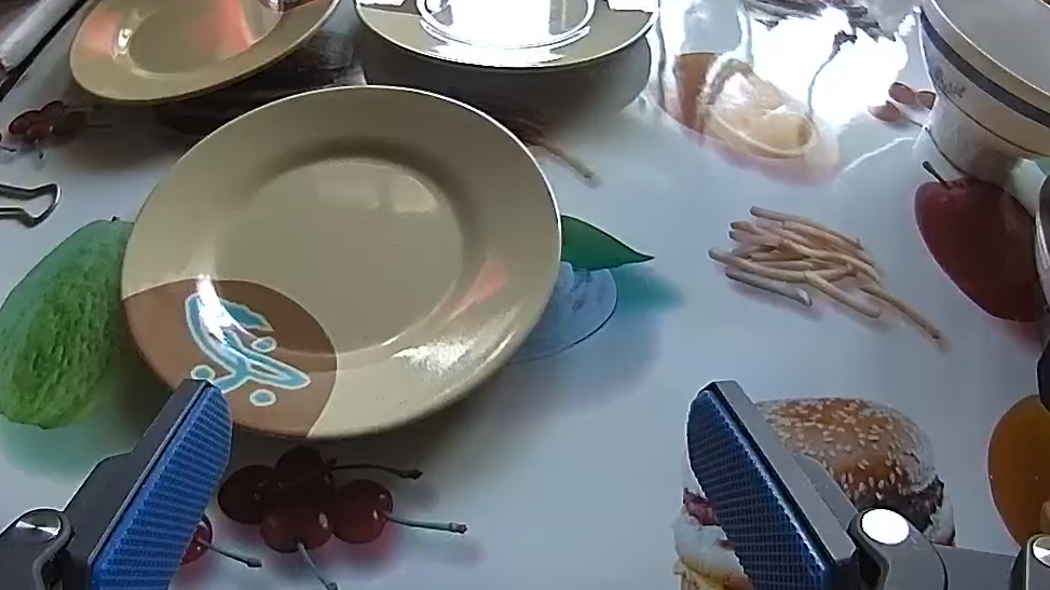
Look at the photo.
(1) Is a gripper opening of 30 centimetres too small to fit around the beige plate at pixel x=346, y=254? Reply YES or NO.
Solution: NO.
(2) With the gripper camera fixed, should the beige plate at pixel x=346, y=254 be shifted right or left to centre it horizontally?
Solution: Right.
